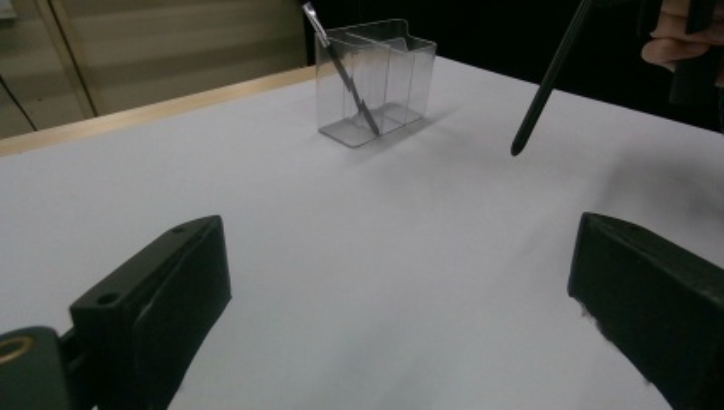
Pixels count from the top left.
Please give distance of the surface at (494, 374) from the surface at (376, 369).
Answer: 0.062 m
Quick one: depth of the surface at (275, 108)?
Answer: 0.448 m
Could you estimate how far the surface at (274, 349) is from the camera?
Answer: 0.198 m
nearer the camera? the surface at (666, 352) or the surface at (204, 72)
Answer: the surface at (666, 352)
the depth at the surface at (376, 369)?
Answer: 0.192 m
What's the straight distance from the surface at (275, 108) over to the surface at (274, 349)?
Answer: 0.322 m
